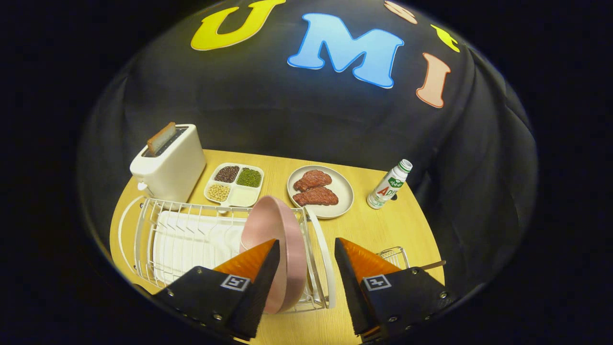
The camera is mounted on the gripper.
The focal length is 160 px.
What's the depth to the wooden table at column 402, row 225?
Answer: 429 millimetres
How far does the wooden table at column 402, row 225 sit from the small bottle at column 389, row 184?
Answer: 181 millimetres
Report the point-to-point distance between the spot at column 428, row 99 and the spot at column 407, row 195.
Answer: 470 millimetres
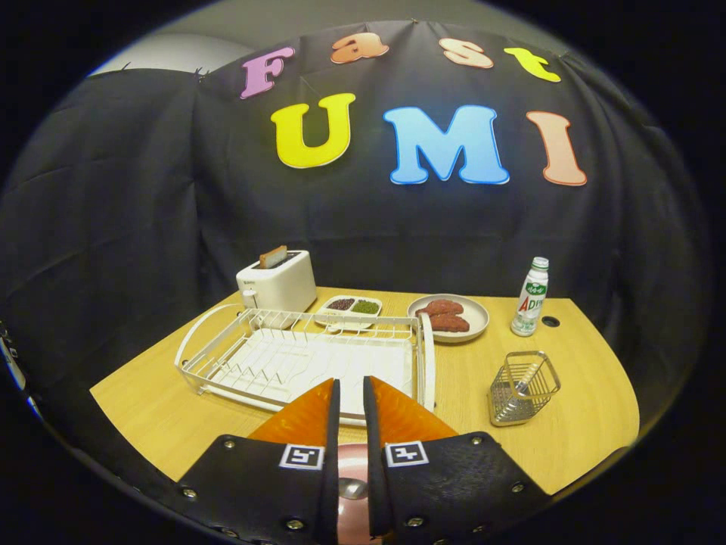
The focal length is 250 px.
What's the depth to the spot at column 333, row 338?
Answer: 505 millimetres
How far does the white dish rack at column 307, row 356 sit from the plate at column 477, row 320?
Answer: 401 millimetres
Report the point-to-point distance between the spot at column 532, row 239 and the spot at column 333, row 338.
Answer: 641 millimetres
